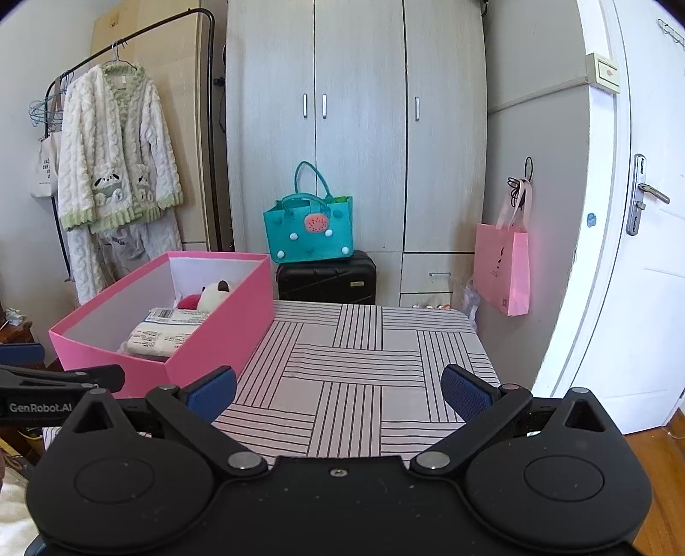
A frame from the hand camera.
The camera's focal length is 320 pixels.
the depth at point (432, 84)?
about 101.3 cm

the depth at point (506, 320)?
about 103.8 cm

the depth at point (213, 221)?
about 139.7 cm

